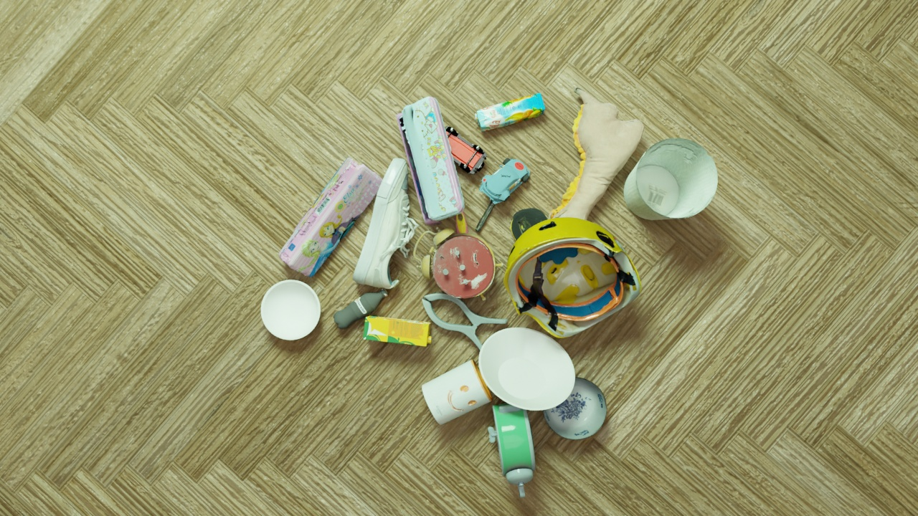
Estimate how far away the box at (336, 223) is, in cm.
122.3
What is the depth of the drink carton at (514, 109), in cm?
122.5
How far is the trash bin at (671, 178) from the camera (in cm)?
115.1
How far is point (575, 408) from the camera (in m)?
1.179
